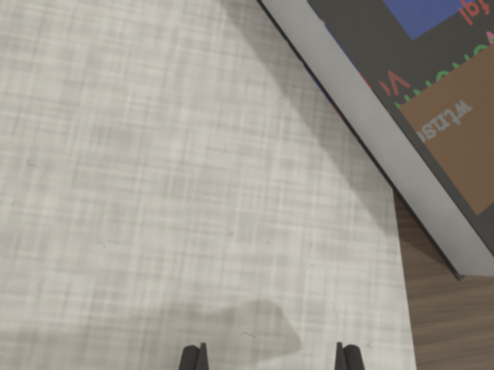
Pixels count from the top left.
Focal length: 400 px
the book at column 464, row 114 distance to camera = 13.9 cm
the spot at pixel column 92, row 352 depth (from camera) = 13.9 cm
the spot at pixel column 403, row 243 z-depth = 16.0 cm
the spot at pixel column 137, row 292 camera distance = 14.5 cm
less depth (the spot at pixel column 268, row 42 vs the spot at pixel column 427, row 31) = The spot at pixel column 427, row 31
distance between the book at column 464, row 114 and the spot at pixel column 92, row 352 = 15.4 cm
Euclidean the spot at pixel column 403, row 243–the spot at pixel column 427, row 31 = 8.2 cm
